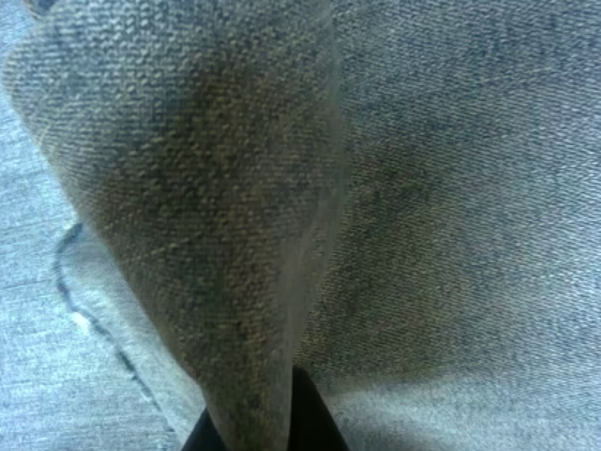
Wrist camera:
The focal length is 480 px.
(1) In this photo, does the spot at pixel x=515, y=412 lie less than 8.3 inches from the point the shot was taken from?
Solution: yes
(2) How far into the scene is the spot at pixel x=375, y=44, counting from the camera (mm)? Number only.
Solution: 143
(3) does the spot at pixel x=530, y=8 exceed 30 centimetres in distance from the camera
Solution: no
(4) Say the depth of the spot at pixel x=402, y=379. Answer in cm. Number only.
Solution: 15.9
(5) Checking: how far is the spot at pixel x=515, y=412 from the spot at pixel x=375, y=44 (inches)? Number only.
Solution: 4.8
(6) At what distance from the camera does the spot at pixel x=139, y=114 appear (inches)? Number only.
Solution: 3.1
